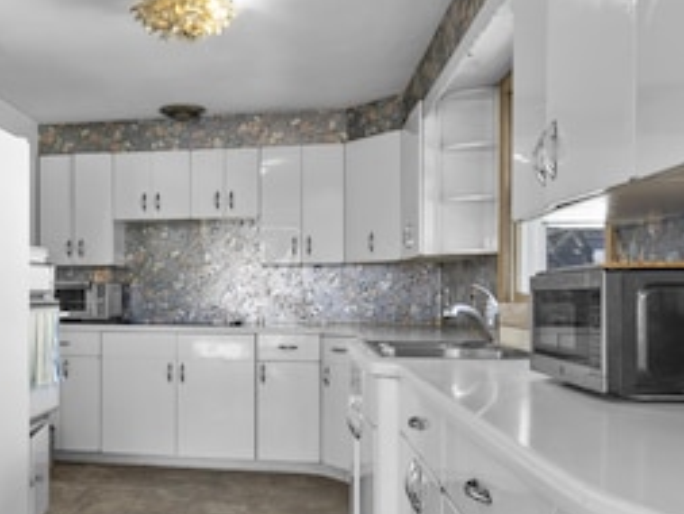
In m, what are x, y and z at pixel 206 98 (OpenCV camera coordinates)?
(-0.93, -1.05, 4.94)

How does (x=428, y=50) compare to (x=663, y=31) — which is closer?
(x=663, y=31)

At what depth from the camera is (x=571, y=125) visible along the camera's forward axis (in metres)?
1.69

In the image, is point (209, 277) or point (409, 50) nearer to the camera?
point (409, 50)

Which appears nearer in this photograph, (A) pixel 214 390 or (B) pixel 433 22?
(B) pixel 433 22

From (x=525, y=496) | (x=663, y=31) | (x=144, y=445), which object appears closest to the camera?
(x=525, y=496)

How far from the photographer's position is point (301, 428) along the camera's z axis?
4.63 meters

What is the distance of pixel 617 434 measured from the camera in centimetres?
119

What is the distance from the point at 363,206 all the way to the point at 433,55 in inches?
43.3

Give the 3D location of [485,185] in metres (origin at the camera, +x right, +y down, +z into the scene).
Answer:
(0.65, -0.34, 3.93)

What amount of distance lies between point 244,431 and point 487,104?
7.71ft

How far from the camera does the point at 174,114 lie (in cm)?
501

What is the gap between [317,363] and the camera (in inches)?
184

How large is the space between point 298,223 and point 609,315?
12.1 ft

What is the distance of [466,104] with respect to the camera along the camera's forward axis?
3937 mm

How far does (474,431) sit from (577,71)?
31.8 inches

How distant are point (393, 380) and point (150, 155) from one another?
133 inches

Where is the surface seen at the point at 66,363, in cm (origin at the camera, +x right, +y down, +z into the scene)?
(-183, 71, 462)

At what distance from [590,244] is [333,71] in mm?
2127

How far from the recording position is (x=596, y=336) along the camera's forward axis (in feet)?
5.12

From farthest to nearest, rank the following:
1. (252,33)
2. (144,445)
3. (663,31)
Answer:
(144,445)
(252,33)
(663,31)

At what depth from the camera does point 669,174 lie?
139 cm

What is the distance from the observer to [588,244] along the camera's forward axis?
3.02m
